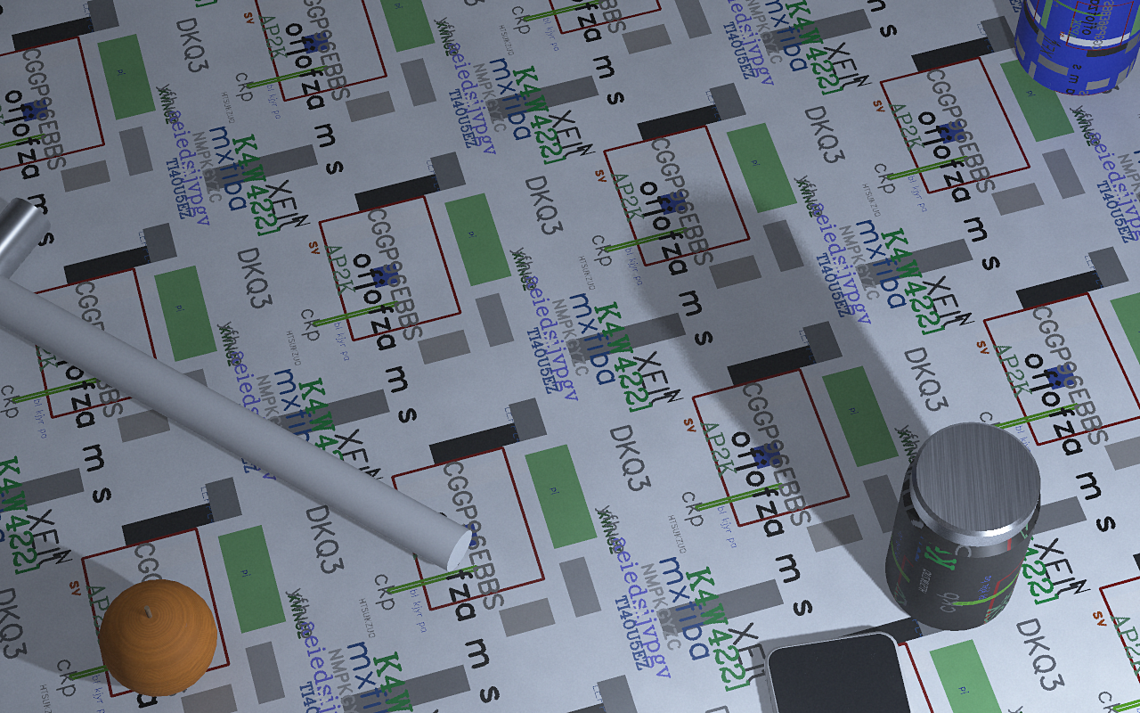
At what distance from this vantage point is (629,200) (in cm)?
144.8

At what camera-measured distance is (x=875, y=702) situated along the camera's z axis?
1284 mm

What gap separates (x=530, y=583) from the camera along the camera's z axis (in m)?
1.329

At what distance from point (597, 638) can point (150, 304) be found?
0.325 meters

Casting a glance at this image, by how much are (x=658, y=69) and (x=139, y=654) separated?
0.480 metres

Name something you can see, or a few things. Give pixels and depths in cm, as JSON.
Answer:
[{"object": "jar", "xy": [963, 526], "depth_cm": 121.4}]

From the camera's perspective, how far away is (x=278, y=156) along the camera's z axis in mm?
1466

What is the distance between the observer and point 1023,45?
147.0 centimetres

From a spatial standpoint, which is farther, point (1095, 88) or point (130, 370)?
point (1095, 88)

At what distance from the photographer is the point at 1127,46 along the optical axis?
1.441 metres

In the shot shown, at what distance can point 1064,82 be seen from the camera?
1.464 metres

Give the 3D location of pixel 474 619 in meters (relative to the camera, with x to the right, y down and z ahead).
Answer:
(-0.050, 0.139, 1.319)

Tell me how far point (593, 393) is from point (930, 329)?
193mm

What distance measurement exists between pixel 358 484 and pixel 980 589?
1.083 ft

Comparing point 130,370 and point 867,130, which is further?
point 867,130

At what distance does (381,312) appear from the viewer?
4.635 ft

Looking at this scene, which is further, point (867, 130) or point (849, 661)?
point (867, 130)

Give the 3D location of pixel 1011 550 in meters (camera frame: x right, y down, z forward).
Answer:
(0.217, 0.095, 1.231)
